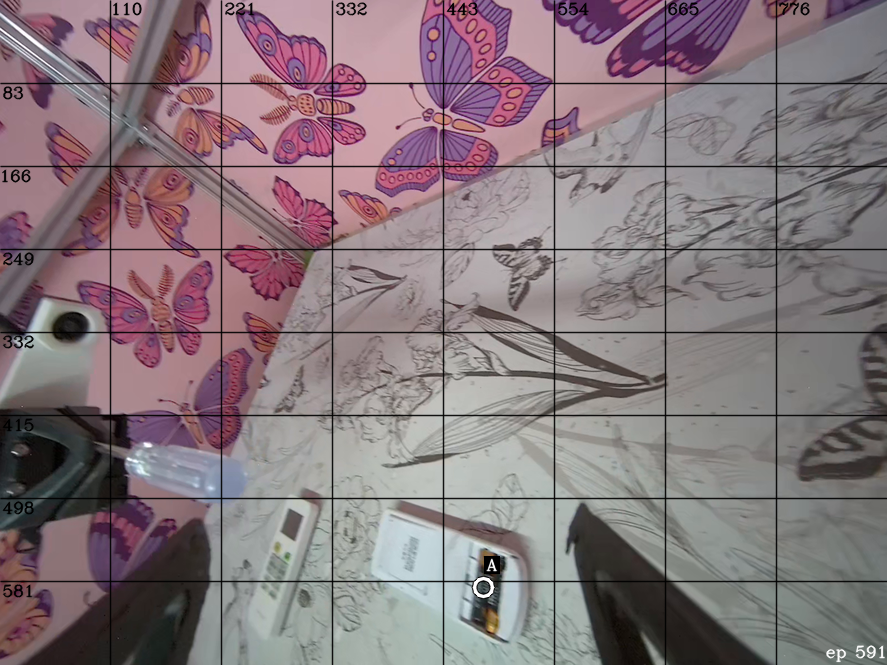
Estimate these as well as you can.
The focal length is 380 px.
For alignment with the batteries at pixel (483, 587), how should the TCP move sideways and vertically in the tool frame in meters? right 0.070 m / down 0.195 m
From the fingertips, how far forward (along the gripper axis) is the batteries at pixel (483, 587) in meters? 0.102 m
